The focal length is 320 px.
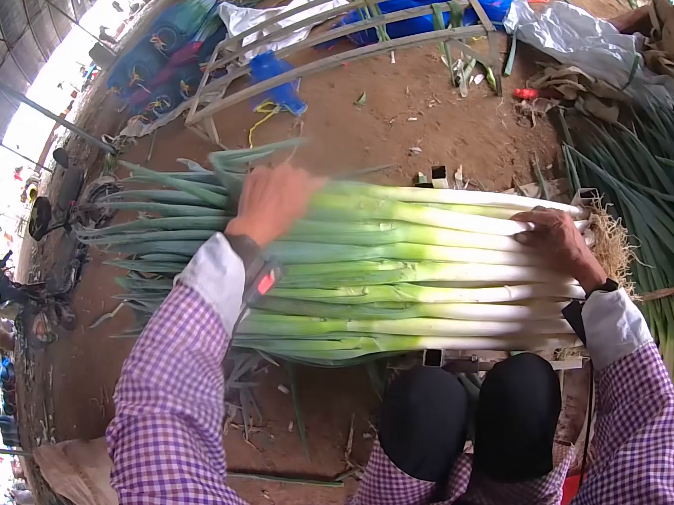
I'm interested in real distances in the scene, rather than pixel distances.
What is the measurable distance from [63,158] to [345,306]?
2115 millimetres

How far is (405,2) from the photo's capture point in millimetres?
1056

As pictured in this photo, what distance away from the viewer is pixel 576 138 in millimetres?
778

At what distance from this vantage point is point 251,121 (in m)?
1.447

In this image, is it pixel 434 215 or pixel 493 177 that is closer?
pixel 434 215

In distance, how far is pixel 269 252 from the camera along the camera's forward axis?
0.422 metres

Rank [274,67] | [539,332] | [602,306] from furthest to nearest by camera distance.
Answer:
[274,67], [539,332], [602,306]

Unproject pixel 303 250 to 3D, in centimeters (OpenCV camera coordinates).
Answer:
(-4.6, -0.3, 43.4)

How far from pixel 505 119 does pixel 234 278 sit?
1048 mm

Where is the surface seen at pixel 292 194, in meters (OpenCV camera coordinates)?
(-0.062, -0.081, 0.430)

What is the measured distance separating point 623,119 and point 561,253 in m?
0.851

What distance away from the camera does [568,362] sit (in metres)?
0.493

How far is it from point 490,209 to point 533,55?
1.058 meters

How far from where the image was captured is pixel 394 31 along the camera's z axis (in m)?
1.120

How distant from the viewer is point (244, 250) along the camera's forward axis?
36.2cm

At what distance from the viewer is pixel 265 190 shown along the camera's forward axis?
41.4cm

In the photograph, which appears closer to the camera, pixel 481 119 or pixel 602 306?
pixel 602 306

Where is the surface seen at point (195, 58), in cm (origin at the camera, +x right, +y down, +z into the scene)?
(-100.3, -133.9, 173.1)

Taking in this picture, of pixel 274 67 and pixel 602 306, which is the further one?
pixel 274 67

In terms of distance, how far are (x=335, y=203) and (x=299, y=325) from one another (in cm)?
18.4

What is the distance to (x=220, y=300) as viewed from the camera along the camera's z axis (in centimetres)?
32.1

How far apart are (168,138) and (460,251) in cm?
222.5

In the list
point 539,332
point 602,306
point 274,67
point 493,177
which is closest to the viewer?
point 602,306
